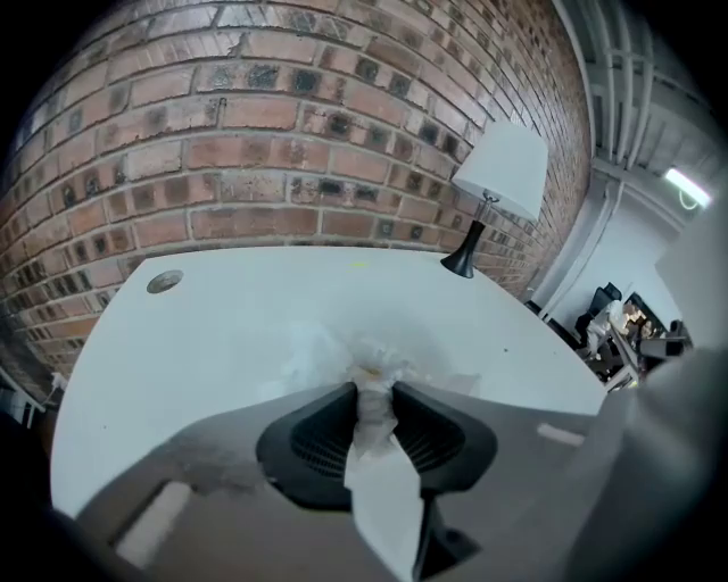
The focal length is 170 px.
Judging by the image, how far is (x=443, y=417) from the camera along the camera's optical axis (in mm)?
64

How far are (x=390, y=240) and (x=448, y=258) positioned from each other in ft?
0.524

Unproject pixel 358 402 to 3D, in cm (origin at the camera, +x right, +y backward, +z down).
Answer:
(-0.7, -10.2, 7.0)

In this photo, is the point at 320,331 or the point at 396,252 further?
the point at 396,252

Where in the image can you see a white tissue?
(371,370)

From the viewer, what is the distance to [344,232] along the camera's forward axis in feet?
1.157

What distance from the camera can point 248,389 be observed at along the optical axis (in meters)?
0.106

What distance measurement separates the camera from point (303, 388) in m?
0.121

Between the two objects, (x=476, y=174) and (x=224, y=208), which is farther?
(x=476, y=174)

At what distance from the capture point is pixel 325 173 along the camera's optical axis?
0.862ft

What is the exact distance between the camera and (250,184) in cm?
21.9

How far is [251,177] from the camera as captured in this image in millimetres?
214

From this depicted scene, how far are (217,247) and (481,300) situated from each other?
52.2cm

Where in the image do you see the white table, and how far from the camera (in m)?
(228,330), 0.139 m

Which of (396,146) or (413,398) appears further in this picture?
(396,146)

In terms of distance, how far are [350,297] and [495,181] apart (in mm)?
332

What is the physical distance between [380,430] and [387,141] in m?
0.423

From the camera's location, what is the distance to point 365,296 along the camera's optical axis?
0.782ft

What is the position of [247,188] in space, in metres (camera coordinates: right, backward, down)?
(-0.199, -0.220, -0.178)
